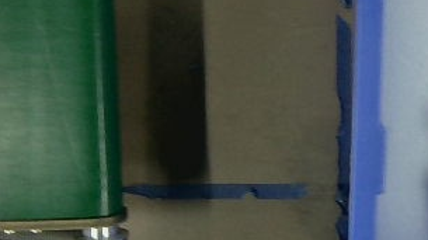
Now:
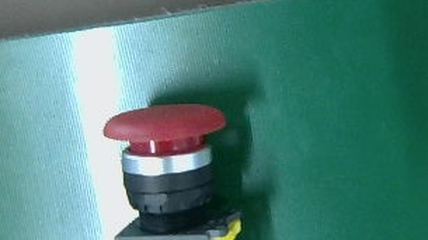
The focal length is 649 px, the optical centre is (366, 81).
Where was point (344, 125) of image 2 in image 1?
out of view
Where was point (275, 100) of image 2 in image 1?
out of view
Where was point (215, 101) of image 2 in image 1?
out of view
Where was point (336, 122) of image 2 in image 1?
out of view
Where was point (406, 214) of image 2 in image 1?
out of view
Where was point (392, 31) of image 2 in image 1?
out of view
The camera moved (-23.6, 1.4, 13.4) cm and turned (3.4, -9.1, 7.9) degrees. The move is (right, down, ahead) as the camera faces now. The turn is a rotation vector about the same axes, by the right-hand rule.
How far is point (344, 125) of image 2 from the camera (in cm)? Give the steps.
In image 1: out of view, so can't triangulate
Estimated depth: about 23.6 cm
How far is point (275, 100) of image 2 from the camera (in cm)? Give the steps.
In image 1: out of view, so can't triangulate
Estimated depth: about 23.6 cm
